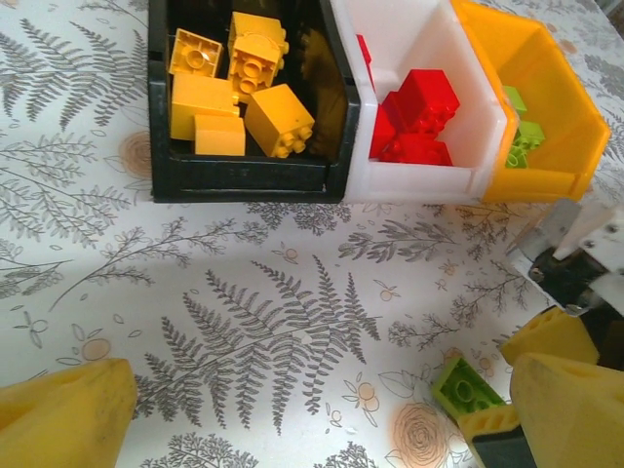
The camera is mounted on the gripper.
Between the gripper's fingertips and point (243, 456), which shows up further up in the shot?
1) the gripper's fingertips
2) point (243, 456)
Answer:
1)
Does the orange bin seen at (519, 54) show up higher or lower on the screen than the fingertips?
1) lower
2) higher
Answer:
2)
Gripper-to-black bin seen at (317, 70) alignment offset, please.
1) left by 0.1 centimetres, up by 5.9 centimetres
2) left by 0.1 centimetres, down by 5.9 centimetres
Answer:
1)
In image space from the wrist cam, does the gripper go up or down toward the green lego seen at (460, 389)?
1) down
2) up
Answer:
1)
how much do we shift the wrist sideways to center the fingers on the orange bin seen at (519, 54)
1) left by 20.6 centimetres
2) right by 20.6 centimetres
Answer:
2)
